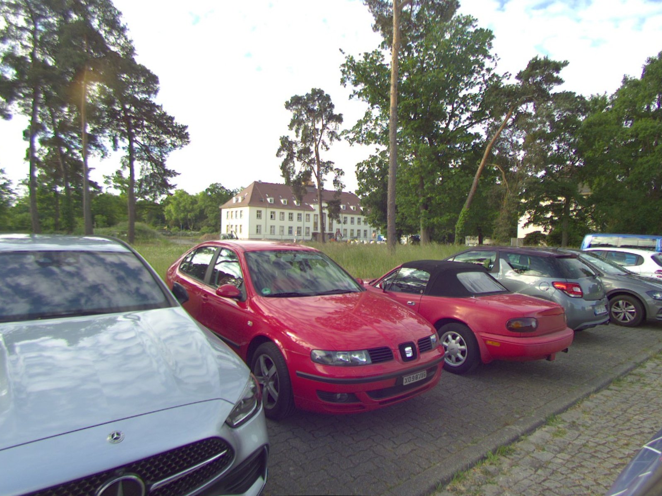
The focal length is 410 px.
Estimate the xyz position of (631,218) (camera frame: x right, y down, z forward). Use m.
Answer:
(39.74, -3.85, 54.85)

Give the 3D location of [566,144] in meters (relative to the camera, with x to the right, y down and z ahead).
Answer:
(31.27, -13.19, 54.73)

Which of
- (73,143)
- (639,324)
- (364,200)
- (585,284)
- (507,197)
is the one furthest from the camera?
(364,200)

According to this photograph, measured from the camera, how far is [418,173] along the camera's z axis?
45735 millimetres

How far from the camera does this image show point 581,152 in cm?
4987

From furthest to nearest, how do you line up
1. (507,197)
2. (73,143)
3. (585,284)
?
(73,143) → (507,197) → (585,284)

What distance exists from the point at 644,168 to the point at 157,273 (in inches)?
2582

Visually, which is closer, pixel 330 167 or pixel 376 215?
pixel 330 167

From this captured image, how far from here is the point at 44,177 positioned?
46.9m

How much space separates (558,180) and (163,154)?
44831mm

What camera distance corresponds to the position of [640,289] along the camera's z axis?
7.99 m

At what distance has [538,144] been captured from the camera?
130ft

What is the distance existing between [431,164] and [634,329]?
127 ft

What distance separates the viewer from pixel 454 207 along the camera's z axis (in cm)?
4568

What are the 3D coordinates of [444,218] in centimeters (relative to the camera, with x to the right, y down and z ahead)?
(1252, -320, 4561)

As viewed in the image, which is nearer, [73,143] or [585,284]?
[585,284]

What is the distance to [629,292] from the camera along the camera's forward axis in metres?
8.17

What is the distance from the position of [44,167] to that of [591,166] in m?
67.3

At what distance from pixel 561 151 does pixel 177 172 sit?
46.2 metres

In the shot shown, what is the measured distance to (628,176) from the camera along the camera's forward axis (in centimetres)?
5544

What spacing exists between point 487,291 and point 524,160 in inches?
1701

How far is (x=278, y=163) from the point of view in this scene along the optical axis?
54.8m

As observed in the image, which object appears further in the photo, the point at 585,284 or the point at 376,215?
the point at 376,215
